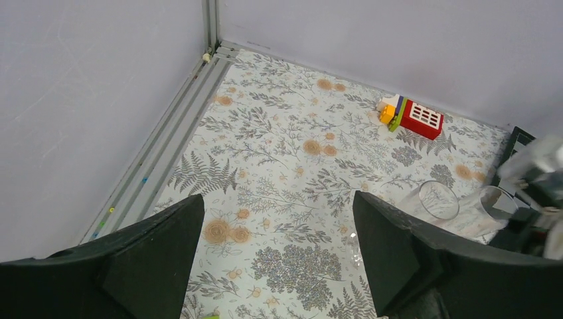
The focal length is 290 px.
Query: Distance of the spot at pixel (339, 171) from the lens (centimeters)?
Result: approx. 59.6 centimeters
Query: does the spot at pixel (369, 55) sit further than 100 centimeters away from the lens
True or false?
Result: false
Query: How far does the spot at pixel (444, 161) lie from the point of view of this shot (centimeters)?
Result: approx. 65.9 centimeters
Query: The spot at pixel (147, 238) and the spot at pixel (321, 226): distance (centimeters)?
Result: approx. 46.5 centimeters
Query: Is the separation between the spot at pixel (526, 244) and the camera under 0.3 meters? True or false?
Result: true
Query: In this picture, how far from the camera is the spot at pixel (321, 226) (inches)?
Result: approx. 20.8 inches
